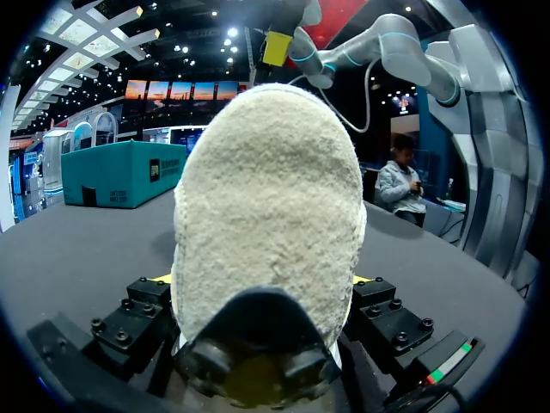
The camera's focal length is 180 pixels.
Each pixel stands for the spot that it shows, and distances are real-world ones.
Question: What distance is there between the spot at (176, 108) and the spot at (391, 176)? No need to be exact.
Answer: 558 centimetres

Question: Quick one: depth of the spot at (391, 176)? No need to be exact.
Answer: 140 centimetres

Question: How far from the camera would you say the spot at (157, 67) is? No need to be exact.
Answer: 355 centimetres

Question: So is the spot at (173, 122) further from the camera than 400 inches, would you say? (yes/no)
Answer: no

